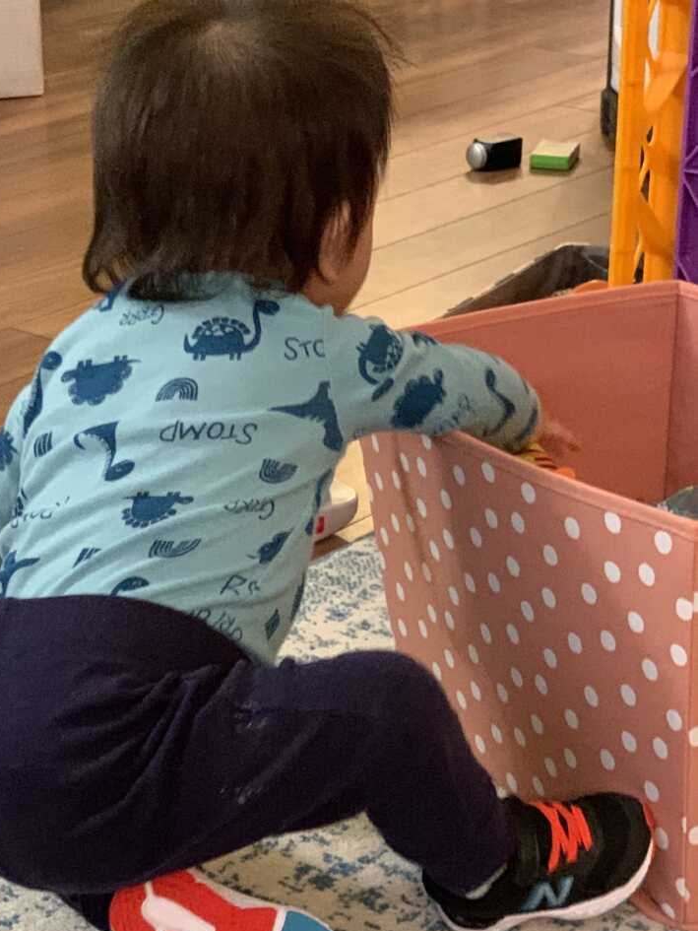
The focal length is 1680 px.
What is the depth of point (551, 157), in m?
2.598
